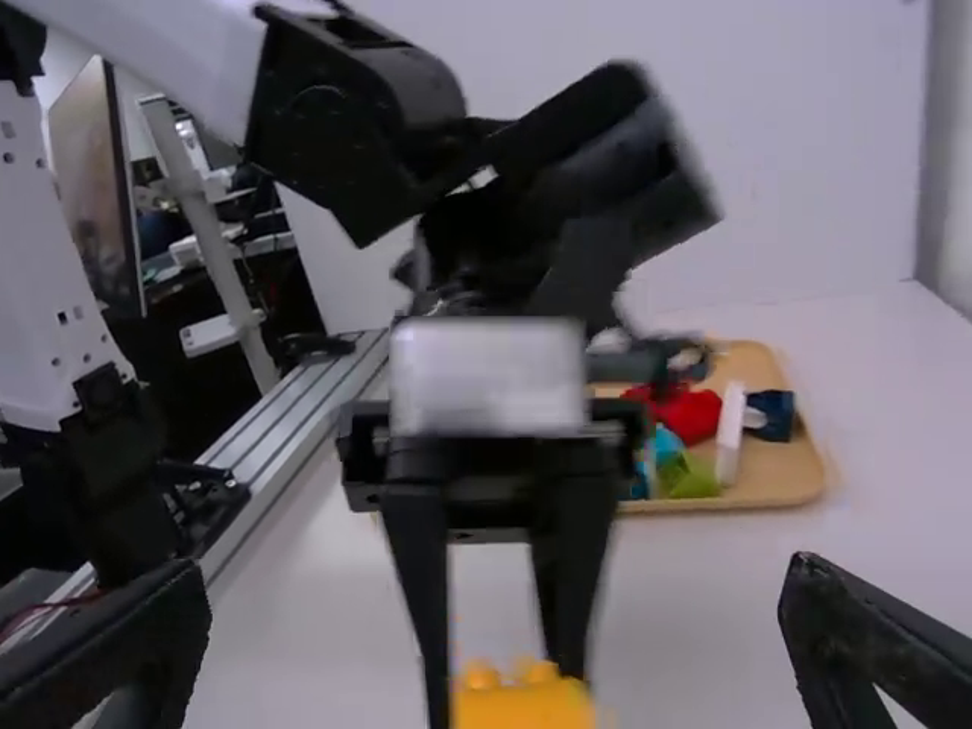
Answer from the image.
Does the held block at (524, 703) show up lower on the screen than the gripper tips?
Yes.
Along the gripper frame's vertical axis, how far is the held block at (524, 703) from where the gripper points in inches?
Looks like 2.2 in down.
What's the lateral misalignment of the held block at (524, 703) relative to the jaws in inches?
0.3 in right or so.
